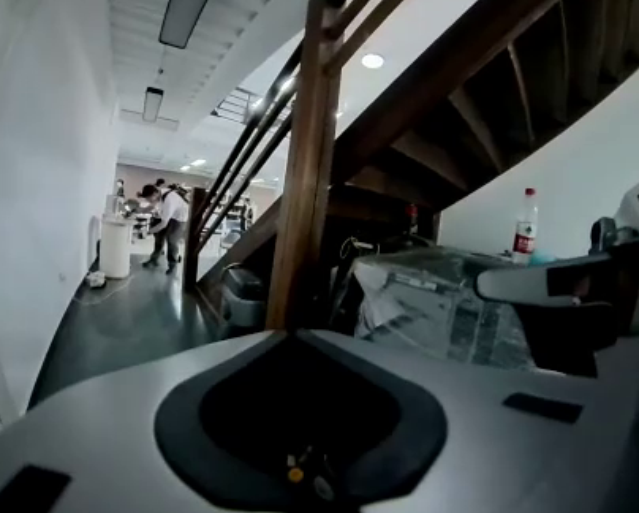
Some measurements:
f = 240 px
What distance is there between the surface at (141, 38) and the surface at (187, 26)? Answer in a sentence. From the surface at (141, 38) to the surface at (187, 26) it is 37.4 in.
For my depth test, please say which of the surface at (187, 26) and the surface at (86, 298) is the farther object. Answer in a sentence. Ranking the surface at (187, 26) and the surface at (86, 298) by depth, the farther comes out as the surface at (86, 298).
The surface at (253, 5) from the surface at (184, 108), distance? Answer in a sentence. The distance from the surface at (253, 5) to the surface at (184, 108) is 96.4 in.
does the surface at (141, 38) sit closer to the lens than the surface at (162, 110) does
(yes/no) Yes
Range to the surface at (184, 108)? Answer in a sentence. The distance between the camera and the surface at (184, 108) comes out to 110.8 in.
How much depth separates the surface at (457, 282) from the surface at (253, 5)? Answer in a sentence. Depth-wise, the surface at (253, 5) exceeds the surface at (457, 282) by 20.0 in.
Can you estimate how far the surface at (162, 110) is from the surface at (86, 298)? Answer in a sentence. A string stretched from the surface at (86, 298) to the surface at (162, 110) would measure 118.0 in.
